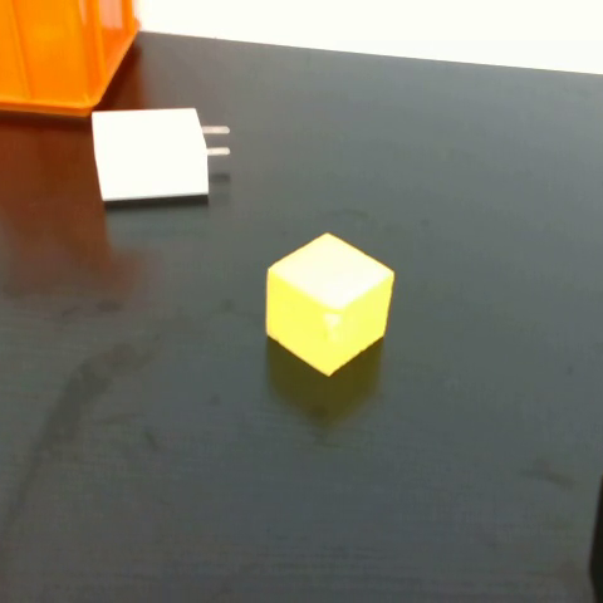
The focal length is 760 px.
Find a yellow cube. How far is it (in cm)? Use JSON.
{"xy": [329, 294], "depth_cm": 29.1}
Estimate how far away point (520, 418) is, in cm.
30.1
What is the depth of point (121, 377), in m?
0.297
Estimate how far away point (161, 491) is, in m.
0.260
